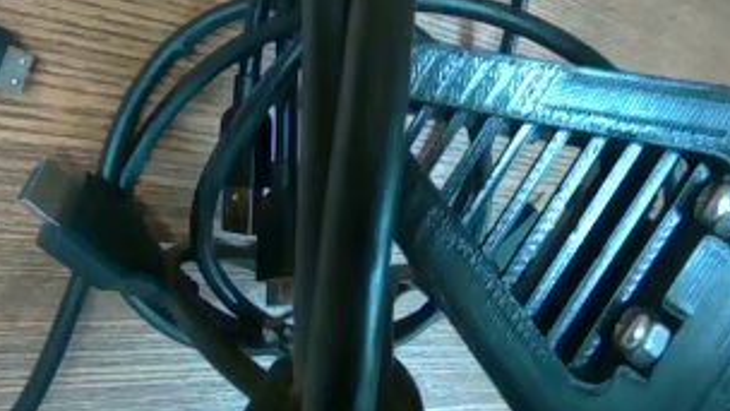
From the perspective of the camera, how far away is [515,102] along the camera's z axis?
0.12 m

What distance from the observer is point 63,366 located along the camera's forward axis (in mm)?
210

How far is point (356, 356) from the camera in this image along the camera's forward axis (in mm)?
67

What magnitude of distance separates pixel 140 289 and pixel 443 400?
0.16 metres

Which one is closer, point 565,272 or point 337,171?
point 337,171

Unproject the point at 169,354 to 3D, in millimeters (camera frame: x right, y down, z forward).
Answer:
(-57, 43, 230)

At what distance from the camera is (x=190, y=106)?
0.21 meters

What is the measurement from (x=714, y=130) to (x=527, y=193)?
0.03 m

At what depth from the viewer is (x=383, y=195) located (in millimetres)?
68

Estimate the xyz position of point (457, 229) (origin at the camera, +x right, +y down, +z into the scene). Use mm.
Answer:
(14, 3, 118)

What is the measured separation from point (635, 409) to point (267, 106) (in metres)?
0.09

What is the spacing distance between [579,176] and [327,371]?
2.40 inches

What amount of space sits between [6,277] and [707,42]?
0.32m

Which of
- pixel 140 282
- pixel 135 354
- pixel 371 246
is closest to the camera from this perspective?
pixel 371 246

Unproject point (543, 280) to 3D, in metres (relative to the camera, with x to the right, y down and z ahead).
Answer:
(0.026, 0.010, 0.115)

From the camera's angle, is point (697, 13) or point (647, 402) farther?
point (697, 13)

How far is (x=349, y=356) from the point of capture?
0.219 ft

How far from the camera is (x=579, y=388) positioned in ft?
0.36

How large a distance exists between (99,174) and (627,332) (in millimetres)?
135

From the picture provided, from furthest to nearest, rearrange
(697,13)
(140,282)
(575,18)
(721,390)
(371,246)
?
(697,13) → (575,18) → (140,282) → (721,390) → (371,246)

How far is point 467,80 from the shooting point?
0.389 feet

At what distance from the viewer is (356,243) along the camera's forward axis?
6.6 centimetres

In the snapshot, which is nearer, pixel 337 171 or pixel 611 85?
pixel 337 171
